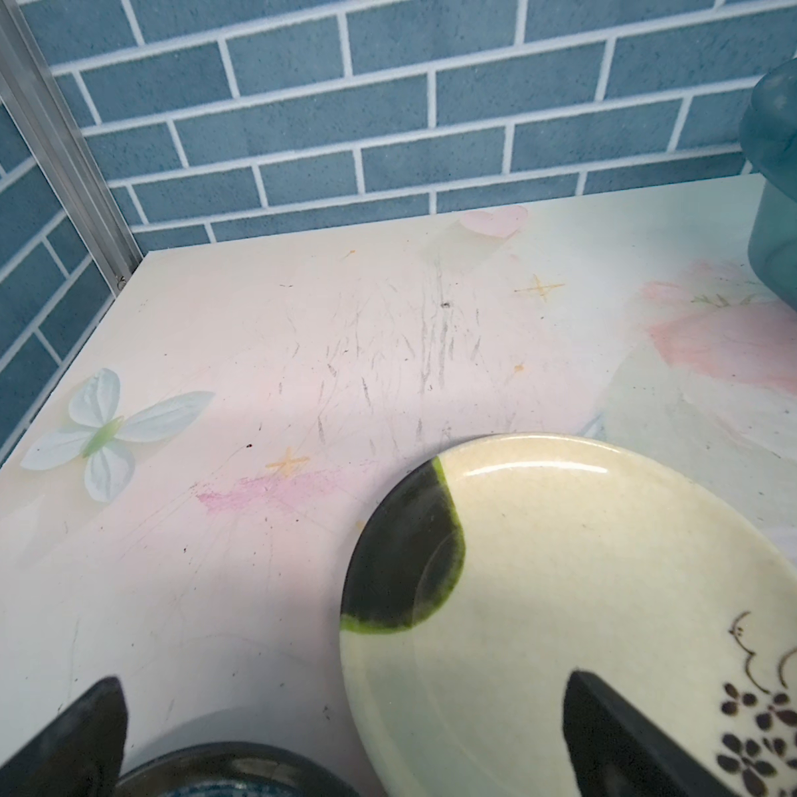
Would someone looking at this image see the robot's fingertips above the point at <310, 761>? Yes
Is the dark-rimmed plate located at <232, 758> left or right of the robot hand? Left
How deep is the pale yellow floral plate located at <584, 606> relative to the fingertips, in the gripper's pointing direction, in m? 0.057m
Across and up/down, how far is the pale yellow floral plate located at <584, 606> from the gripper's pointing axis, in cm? 8.9cm right / 4.3cm down
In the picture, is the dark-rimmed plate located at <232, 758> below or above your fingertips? Below
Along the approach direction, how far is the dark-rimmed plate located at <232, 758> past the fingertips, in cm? 2.1cm
